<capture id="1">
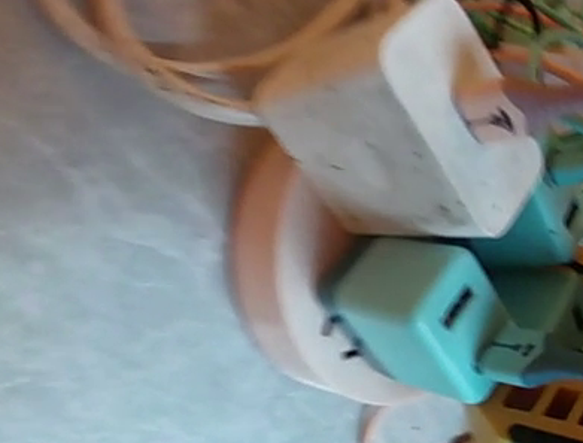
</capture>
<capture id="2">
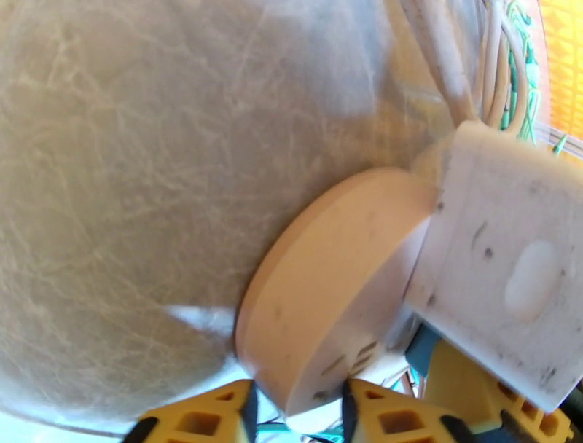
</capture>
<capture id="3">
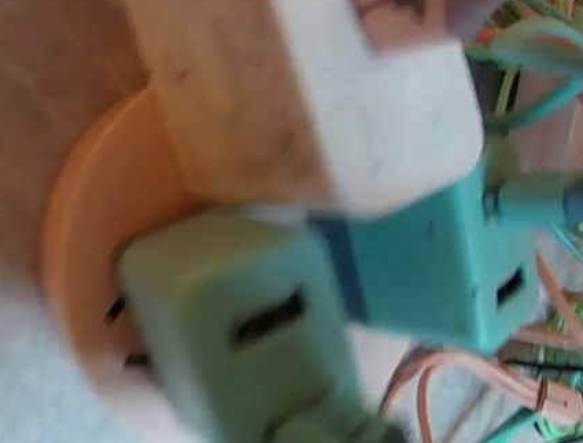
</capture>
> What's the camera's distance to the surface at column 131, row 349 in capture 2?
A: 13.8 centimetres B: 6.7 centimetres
B
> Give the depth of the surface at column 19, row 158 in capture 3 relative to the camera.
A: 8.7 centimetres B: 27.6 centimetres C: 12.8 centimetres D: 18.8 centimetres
C
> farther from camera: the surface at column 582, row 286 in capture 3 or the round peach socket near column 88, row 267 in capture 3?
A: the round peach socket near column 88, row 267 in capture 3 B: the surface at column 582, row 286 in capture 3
B
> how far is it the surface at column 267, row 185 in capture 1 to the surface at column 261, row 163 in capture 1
1.2 centimetres
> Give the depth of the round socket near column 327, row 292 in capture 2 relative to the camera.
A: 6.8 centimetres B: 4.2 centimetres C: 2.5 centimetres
A
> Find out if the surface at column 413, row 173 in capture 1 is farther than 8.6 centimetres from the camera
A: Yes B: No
A
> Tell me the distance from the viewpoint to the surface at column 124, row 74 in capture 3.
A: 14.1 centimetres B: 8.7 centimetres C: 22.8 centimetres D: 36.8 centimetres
A
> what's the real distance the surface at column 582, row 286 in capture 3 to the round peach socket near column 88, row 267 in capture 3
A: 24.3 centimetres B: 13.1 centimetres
A
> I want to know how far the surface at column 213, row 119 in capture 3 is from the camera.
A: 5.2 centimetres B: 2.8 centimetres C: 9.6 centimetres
C
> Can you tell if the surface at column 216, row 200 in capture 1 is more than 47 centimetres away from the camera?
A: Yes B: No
B
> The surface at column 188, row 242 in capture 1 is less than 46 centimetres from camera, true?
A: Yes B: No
A
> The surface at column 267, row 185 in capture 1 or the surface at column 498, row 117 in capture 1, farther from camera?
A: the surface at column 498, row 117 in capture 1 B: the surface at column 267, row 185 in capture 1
B
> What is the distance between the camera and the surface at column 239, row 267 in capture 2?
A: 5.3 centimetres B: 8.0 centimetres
B
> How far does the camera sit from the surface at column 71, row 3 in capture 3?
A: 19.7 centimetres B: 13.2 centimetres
B
